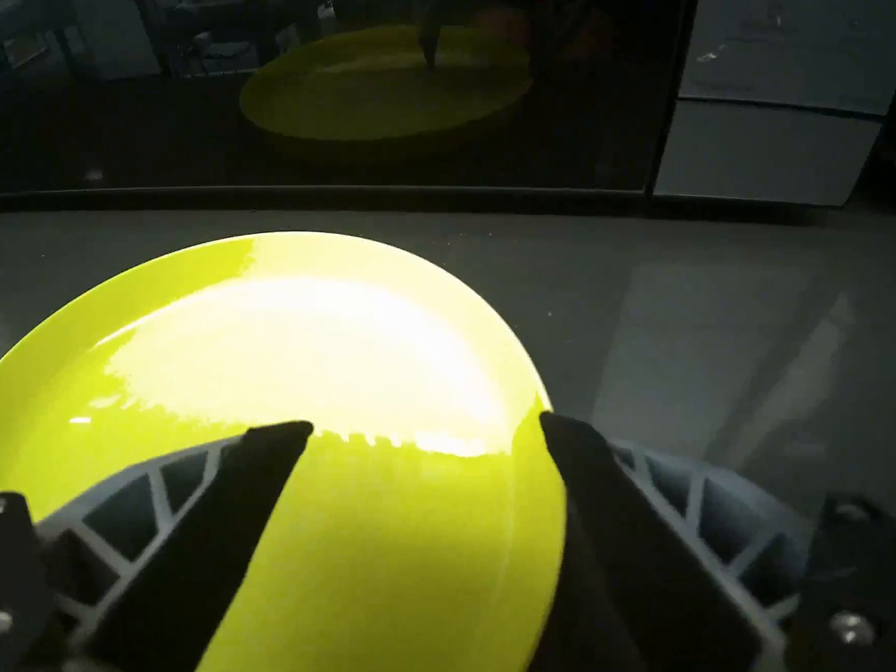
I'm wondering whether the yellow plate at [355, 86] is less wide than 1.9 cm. No.
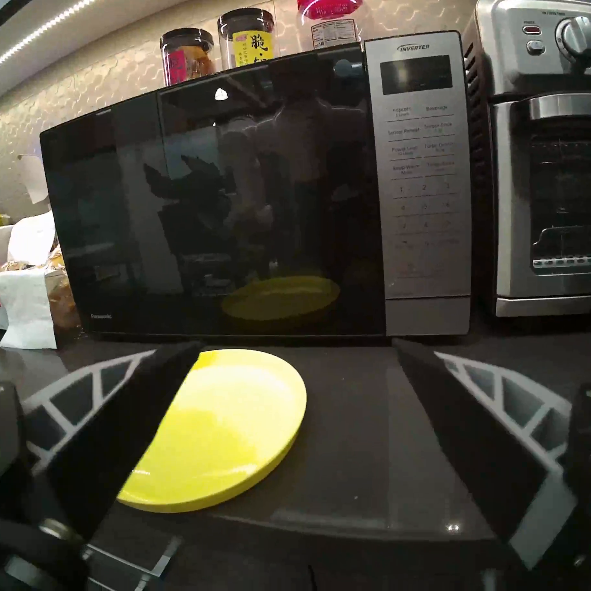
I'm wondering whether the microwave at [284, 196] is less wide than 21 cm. No.
